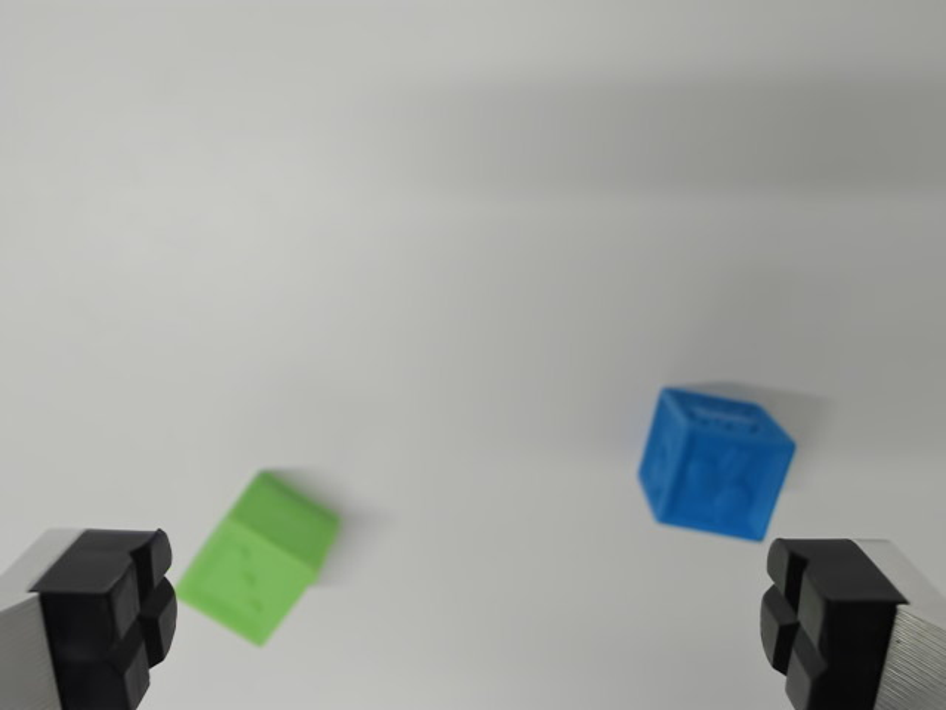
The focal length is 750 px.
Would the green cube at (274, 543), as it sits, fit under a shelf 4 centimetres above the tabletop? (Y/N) N
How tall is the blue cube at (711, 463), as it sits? 5.3 centimetres
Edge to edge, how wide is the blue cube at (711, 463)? 7.2 centimetres
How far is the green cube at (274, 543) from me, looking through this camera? 37.9 centimetres
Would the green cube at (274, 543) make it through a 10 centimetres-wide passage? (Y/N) Y
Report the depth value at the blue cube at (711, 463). 36.1 centimetres
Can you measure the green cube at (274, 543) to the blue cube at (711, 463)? 22.1 centimetres
